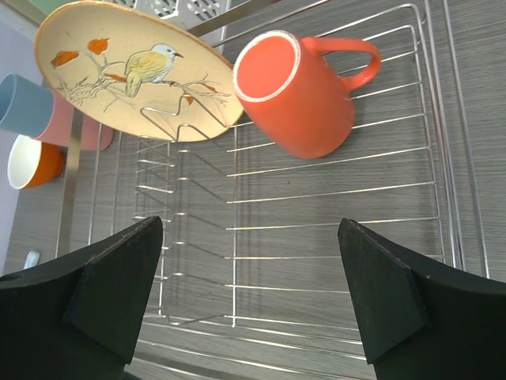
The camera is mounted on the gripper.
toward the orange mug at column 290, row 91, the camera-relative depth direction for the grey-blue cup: closer
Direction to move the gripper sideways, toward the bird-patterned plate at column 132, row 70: left.
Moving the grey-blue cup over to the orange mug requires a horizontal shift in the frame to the right.
